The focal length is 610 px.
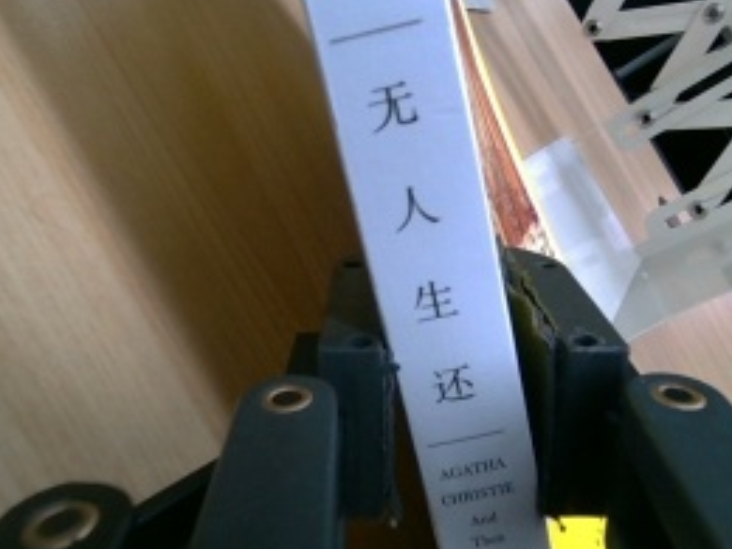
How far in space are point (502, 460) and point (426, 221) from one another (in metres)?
0.03

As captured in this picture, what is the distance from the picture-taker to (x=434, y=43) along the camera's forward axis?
66 millimetres

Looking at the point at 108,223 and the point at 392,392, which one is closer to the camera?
the point at 392,392

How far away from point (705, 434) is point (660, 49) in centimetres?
200.9

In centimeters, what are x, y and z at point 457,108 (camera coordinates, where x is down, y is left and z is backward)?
(-1.9, -1.0, -6.8)

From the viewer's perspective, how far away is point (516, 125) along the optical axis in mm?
296

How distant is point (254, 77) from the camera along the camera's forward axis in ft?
0.55

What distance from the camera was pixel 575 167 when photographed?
0.33 metres

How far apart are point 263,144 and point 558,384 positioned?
0.358 feet

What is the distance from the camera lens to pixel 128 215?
12.2 cm

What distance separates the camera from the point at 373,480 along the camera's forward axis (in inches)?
3.00

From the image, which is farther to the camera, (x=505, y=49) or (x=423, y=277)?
(x=505, y=49)

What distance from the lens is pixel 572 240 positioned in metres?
0.28

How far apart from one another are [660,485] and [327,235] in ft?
0.38

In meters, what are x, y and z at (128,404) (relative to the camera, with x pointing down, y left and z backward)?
(0.022, 0.041, -0.107)

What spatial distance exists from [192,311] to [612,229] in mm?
274

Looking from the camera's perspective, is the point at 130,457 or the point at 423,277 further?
the point at 130,457

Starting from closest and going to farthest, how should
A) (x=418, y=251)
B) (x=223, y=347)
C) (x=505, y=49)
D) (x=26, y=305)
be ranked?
(x=418, y=251), (x=26, y=305), (x=223, y=347), (x=505, y=49)

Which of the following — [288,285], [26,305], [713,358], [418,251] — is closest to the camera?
[418,251]

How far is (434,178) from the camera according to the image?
0.07m

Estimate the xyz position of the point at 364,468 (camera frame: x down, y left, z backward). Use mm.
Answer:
(24, 0, -76)

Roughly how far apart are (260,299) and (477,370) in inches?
2.86

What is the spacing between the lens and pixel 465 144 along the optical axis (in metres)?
0.07
